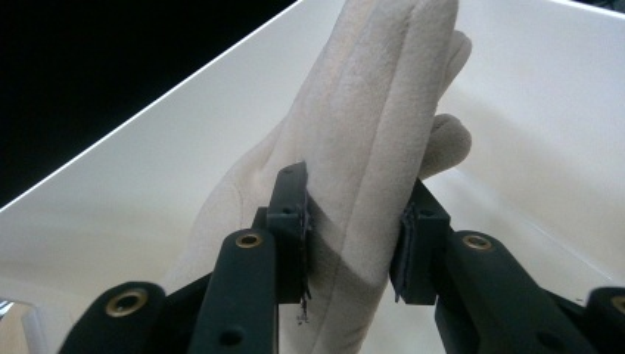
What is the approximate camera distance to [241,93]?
0.662ft

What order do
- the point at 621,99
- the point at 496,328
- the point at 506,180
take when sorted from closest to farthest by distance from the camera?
the point at 496,328 < the point at 621,99 < the point at 506,180

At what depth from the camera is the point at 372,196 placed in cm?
7.7

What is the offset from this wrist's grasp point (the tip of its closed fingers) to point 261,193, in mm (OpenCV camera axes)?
(-29, 0, 15)

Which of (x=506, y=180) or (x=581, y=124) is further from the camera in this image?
(x=506, y=180)

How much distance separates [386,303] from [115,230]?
0.606 feet

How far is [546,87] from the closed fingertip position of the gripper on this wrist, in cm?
11.3

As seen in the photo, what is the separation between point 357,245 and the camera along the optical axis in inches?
3.19

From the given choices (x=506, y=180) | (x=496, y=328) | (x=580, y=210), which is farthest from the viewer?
(x=506, y=180)

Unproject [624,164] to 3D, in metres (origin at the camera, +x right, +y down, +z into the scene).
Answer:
(0.136, -0.005, 0.138)

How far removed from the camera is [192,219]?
23.9cm

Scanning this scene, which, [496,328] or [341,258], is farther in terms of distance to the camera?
[341,258]

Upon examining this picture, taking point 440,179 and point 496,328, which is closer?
point 496,328

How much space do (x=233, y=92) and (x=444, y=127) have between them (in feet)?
0.45

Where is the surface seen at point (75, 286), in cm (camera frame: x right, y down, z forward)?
(-15.9, 7.4, 21.4)

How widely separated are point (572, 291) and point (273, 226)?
209 millimetres

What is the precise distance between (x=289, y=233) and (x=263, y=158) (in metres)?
0.07

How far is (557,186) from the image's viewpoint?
177 millimetres

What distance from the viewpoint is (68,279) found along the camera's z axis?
21.0cm

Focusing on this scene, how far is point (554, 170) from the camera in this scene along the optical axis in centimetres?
17.2

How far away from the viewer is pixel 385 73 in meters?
0.07

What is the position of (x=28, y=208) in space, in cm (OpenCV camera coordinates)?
(-15.4, 1.7, 17.3)

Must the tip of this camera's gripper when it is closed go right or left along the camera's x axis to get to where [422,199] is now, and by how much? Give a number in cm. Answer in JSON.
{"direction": "right", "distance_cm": 1.9}

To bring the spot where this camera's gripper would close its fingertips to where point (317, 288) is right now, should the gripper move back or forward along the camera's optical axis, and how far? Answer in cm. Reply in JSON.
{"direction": "back", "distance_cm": 2.5}

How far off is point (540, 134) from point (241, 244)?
0.17 m

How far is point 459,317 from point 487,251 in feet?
0.05

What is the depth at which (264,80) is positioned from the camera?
8.10 inches
